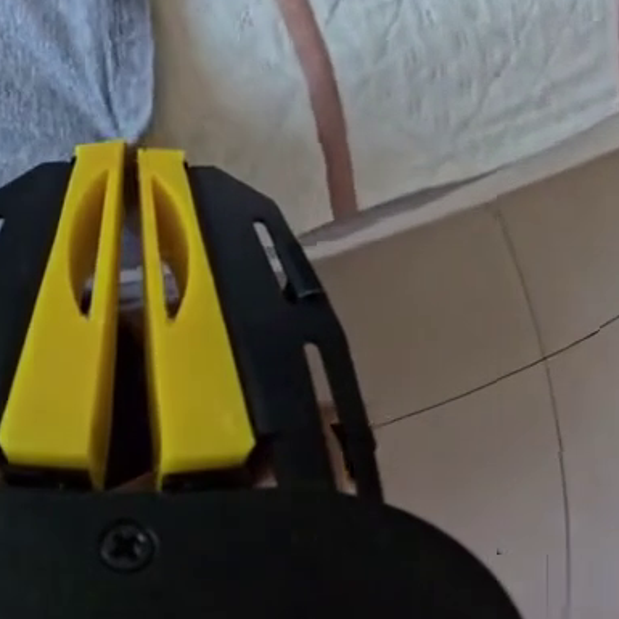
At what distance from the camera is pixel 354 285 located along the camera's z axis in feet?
2.252

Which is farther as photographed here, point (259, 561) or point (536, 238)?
point (536, 238)

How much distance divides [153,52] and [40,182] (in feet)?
0.274

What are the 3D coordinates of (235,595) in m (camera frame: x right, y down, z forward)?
(-0.006, 0.034, 0.050)

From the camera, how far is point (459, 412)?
0.691 metres

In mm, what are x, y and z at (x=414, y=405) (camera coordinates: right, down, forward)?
(157, 142, 685)

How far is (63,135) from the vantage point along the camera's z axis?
141 millimetres

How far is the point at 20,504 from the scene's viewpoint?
46mm

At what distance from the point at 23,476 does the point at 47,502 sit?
1.3 centimetres

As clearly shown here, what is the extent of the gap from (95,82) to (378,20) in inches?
4.42

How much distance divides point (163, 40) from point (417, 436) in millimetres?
648

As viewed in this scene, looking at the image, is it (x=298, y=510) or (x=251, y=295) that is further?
(x=251, y=295)

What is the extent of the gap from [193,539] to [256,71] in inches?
6.03

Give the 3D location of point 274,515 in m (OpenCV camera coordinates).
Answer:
(-0.003, 0.026, 0.057)

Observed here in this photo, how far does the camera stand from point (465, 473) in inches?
27.10

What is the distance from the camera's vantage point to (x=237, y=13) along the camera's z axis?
0.477ft

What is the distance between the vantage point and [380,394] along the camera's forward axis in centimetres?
68.2

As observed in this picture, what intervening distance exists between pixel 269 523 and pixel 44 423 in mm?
35

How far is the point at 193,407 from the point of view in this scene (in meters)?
0.069

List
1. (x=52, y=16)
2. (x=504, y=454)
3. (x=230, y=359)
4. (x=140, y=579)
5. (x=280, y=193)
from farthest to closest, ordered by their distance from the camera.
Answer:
(x=504, y=454), (x=280, y=193), (x=52, y=16), (x=230, y=359), (x=140, y=579)

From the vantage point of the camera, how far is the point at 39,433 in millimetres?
57

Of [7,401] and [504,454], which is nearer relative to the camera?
[7,401]

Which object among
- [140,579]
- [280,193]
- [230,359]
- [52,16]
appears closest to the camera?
[140,579]
